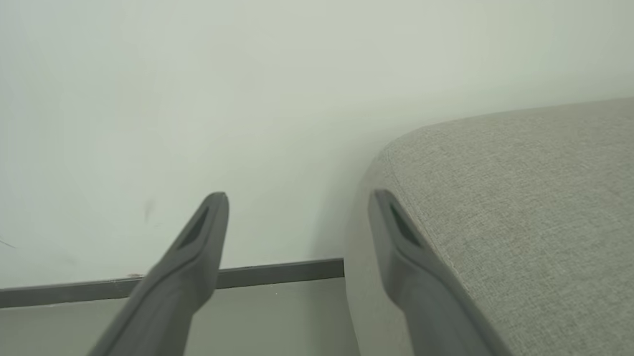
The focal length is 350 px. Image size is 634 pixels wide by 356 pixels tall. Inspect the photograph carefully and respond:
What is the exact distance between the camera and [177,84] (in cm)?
39.4

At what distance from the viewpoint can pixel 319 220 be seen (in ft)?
1.763

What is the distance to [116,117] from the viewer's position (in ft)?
1.328

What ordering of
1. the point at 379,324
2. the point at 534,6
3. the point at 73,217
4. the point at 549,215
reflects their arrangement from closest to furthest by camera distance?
the point at 549,215 → the point at 379,324 → the point at 534,6 → the point at 73,217

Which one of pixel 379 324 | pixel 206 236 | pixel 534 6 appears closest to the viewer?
pixel 206 236

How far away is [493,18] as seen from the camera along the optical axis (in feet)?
1.300

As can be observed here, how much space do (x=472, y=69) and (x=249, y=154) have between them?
0.929 feet

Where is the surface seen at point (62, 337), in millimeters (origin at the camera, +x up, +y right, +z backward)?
(-260, -412, -519)

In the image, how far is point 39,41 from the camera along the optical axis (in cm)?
34.6

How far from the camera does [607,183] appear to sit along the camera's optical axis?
240mm

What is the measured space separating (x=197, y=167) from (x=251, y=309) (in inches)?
10.28

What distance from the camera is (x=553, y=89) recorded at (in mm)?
455

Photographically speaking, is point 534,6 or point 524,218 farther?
point 534,6

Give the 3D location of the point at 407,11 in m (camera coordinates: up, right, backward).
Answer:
(0.173, 0.094, -0.381)

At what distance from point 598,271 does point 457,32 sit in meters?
0.295

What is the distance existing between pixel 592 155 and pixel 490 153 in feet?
0.213

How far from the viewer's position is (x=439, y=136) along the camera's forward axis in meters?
0.338

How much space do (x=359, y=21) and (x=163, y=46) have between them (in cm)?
21.0

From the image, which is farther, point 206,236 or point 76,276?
point 76,276

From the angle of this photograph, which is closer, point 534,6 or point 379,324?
point 379,324

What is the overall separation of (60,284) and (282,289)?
0.387 meters

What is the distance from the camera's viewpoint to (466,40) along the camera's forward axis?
1.336 ft

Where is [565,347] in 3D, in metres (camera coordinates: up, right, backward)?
(-0.078, 0.114, -0.167)
